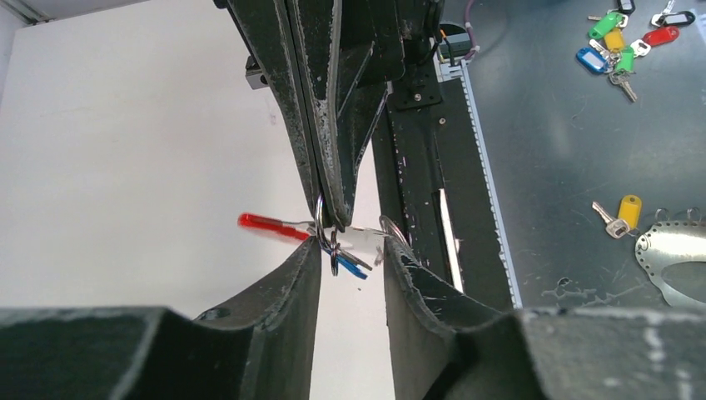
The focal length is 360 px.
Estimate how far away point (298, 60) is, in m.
0.120
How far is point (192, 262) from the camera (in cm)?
54.3
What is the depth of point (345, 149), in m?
0.135
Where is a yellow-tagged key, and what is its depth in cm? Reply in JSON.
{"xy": [631, 203], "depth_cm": 46.4}
